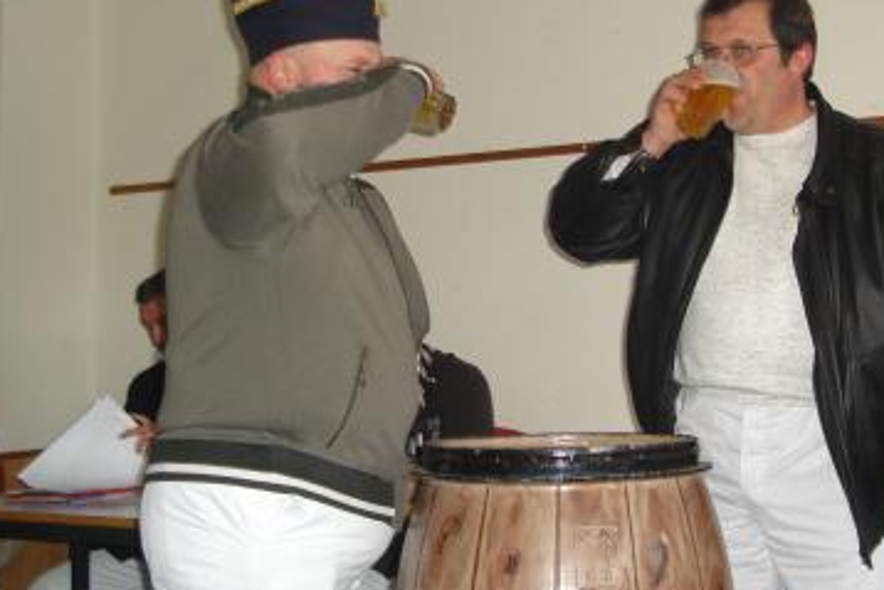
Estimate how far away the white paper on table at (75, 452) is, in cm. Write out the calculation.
Endpoints: (18, 473), (142, 473)
Actual span ≈ 28.0 cm
Span in the image = 142 - 18 = 124 px
Focal length ≈ 1310 px
Distance from the camera = focal length × actual span / span in the image = 1310 × 28.0 / 124 = 295.8 cm
